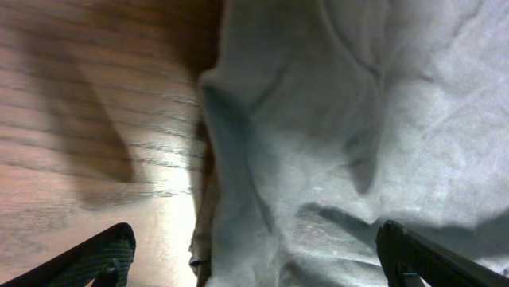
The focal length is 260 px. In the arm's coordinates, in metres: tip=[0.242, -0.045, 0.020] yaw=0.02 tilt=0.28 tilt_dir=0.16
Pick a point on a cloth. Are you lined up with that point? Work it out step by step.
Cloth: pixel (390, 138)
Spot straight below the gripper: (238, 193)
Gap right in the picture ≈ 0.072 m
Gap up in the picture ≈ 0.023 m
Picture right, in the arm's axes = (cos(yaw), sin(yaw)) = (cos(0.02), sin(0.02)) = (1.000, 0.020)
Picture up, in the arm's axes = (-sin(yaw), cos(yaw)) = (-0.020, 1.000)
Move = gap right × picture right + gap up × picture up = 0.072 × (1.000, 0.020) + 0.023 × (-0.020, 1.000) = (0.072, 0.024) m
Goal = tip + move = (0.242, -0.045) + (0.072, 0.024) = (0.314, -0.021) m
Distance to move = √(0.072² + 0.024²) = 0.076 m
Lined up (within 0.02 m)? 0.076 ≥ 0.02, so no
